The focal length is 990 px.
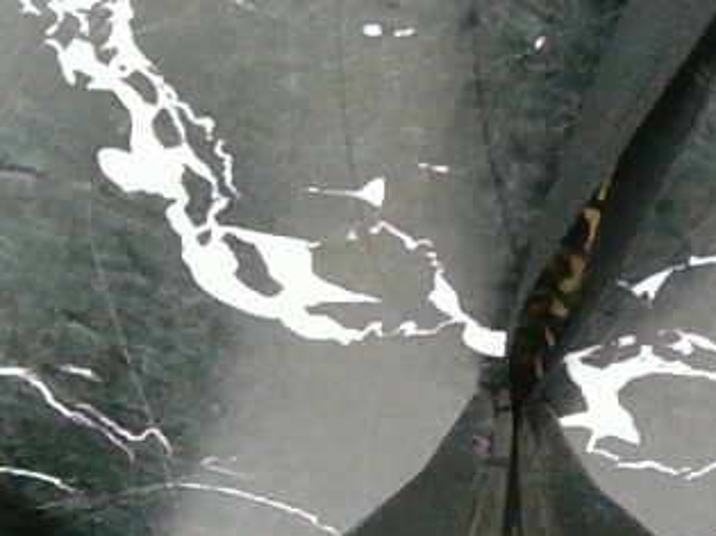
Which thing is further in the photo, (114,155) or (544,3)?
(114,155)

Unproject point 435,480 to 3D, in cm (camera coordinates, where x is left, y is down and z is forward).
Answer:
(-0.9, 2.3, 10.7)

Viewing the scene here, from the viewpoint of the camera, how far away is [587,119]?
0.115 m

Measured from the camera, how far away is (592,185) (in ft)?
0.393

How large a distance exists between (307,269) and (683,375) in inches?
2.17

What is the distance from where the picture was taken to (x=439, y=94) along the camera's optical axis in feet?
0.388

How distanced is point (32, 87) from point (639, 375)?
0.293 feet

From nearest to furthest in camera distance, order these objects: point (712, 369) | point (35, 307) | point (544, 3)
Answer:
1. point (544, 3)
2. point (712, 369)
3. point (35, 307)

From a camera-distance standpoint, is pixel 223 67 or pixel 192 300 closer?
pixel 223 67

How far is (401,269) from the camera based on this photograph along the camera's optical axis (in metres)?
0.136

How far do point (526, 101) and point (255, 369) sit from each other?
2.48 inches

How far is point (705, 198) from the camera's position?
117mm

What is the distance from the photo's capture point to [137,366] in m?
0.160

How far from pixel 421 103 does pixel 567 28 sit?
20 mm

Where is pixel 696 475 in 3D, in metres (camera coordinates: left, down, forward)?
(-0.053, 0.032, 0.146)

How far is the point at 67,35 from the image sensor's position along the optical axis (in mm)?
127

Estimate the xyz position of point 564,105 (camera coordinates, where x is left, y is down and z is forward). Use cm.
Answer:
(-2.5, -1.9, 11.5)

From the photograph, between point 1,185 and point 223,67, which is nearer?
point 223,67

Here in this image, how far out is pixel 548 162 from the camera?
0.394ft

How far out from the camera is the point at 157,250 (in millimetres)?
145

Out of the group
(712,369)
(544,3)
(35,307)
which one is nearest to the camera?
(544,3)

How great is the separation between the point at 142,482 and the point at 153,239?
5.5 centimetres
